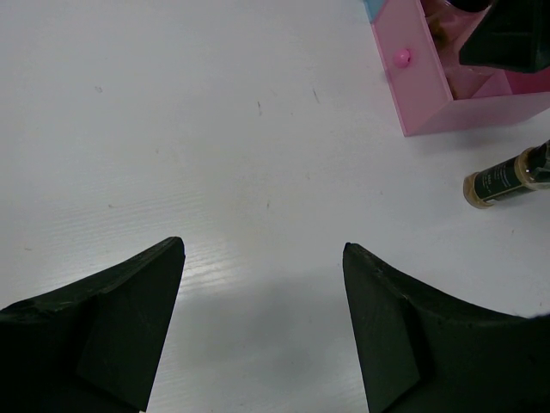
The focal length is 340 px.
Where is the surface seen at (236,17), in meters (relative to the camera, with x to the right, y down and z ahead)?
(-0.042, -0.210, 0.366)

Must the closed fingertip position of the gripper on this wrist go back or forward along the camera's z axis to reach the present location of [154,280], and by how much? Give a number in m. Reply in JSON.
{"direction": "back", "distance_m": 0.036}

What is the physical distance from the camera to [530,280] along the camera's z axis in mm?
358

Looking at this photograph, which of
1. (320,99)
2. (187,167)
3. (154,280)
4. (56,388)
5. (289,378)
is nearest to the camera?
(56,388)

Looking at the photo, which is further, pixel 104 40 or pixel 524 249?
pixel 524 249

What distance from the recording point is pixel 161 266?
120 mm

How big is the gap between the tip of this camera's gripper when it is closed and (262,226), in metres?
0.166

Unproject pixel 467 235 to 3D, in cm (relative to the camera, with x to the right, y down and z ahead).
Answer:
(20.4, 2.7, 35.6)

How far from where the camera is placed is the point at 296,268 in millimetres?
313

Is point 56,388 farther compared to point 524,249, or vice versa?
point 524,249

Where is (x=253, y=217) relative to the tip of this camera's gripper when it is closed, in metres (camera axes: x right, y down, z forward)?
(-0.014, -0.010, 0.167)

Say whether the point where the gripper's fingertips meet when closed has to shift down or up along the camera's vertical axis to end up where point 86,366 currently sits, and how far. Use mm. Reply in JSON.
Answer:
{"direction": "down", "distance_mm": 18}

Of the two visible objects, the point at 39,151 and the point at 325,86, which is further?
the point at 325,86

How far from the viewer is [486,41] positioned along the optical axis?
25.6 cm

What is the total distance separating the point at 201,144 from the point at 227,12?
159mm

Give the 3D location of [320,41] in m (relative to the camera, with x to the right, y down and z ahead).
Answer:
(0.051, -0.190, 0.380)

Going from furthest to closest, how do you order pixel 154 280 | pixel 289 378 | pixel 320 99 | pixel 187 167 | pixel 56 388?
pixel 320 99 > pixel 187 167 > pixel 289 378 > pixel 154 280 > pixel 56 388

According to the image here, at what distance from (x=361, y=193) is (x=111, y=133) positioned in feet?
0.811

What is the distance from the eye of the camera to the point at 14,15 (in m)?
0.319

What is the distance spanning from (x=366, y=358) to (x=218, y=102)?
0.946 feet

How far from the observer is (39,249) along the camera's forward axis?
0.275 metres

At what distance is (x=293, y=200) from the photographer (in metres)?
0.328

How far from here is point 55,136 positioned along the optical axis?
0.299 meters

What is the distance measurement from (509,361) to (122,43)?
388mm

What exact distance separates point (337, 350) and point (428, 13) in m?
0.334

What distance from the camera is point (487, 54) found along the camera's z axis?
0.259 m

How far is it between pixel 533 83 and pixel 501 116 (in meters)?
0.067
